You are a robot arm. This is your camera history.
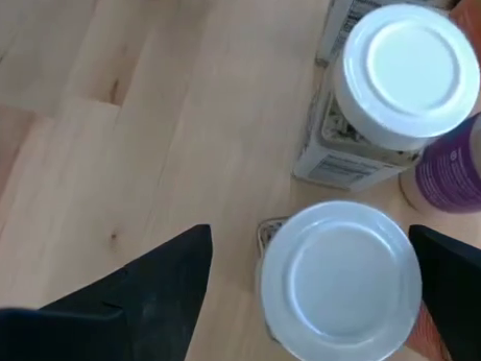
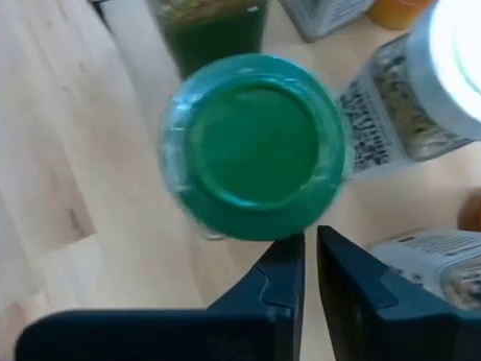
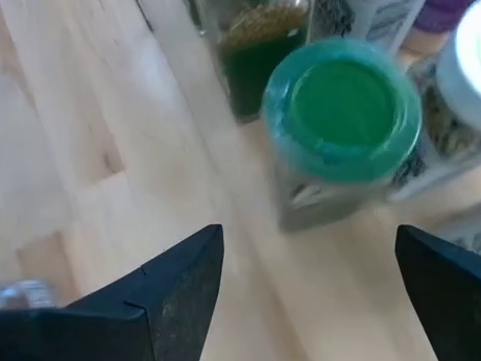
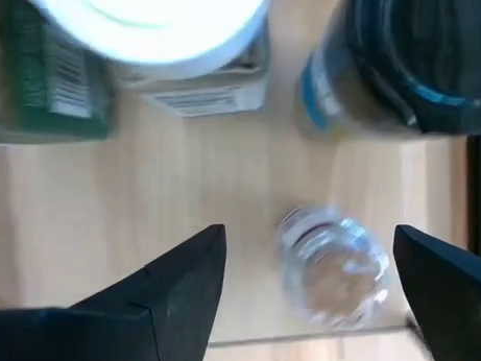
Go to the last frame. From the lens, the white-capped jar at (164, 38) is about 6.1 cm away.
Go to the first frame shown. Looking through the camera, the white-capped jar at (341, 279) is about 8.7 cm away.
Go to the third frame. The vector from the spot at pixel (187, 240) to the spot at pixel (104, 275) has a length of 16.7 cm.
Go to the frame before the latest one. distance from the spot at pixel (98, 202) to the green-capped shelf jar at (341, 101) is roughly 20.6 cm
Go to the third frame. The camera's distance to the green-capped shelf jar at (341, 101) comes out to 9.2 cm.
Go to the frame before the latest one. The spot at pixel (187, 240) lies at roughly 9.4 cm from the camera.
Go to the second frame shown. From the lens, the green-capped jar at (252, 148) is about 7.7 cm away.
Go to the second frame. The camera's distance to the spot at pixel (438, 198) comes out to 18.3 cm.
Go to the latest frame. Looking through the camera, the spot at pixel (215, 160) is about 16.9 cm away.
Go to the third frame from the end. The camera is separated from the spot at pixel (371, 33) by 19.2 cm.
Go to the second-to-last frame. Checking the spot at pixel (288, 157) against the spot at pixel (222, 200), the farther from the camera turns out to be the spot at pixel (222, 200).
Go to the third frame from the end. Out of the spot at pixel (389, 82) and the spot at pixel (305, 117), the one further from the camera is the spot at pixel (389, 82).
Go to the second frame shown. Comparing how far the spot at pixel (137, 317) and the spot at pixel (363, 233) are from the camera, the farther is the spot at pixel (363, 233).
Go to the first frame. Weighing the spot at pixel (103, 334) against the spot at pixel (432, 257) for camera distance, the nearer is the spot at pixel (103, 334).
